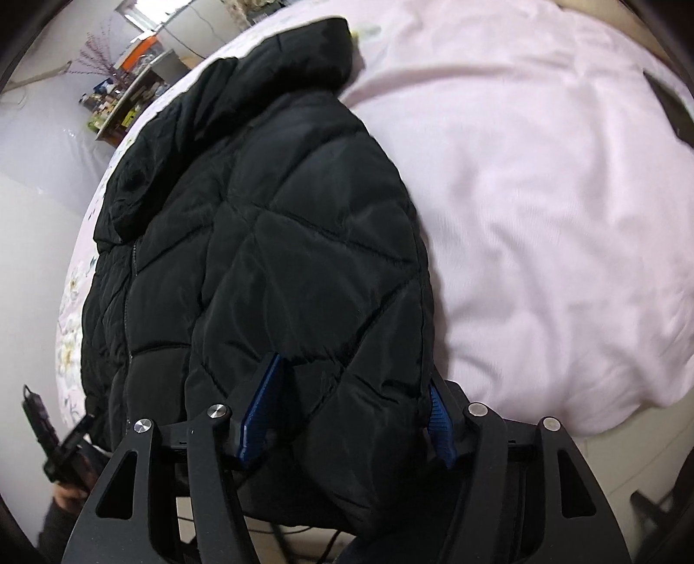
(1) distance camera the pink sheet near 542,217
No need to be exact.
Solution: 4 inches
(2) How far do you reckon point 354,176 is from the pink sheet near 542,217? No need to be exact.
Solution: 4 inches
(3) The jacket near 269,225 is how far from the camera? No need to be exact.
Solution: 5 inches
